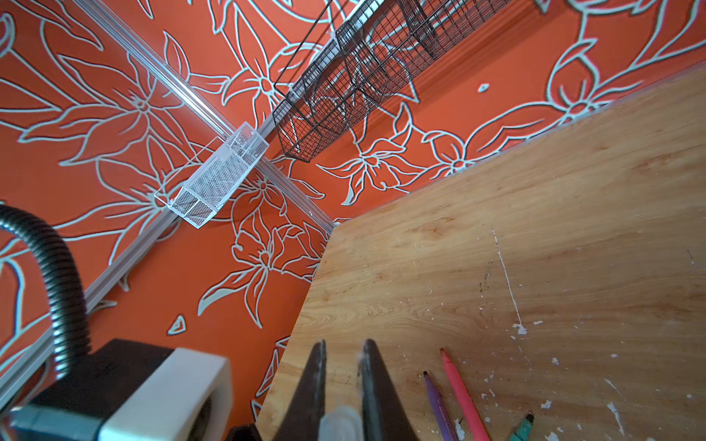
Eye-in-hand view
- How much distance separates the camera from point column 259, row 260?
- Roughly 747 mm from the viewpoint.
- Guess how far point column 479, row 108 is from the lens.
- Depth: 530 mm.
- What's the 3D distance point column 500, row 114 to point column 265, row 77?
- About 556 mm, straight-line.
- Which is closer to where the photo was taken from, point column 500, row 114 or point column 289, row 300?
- Should be point column 500, row 114.
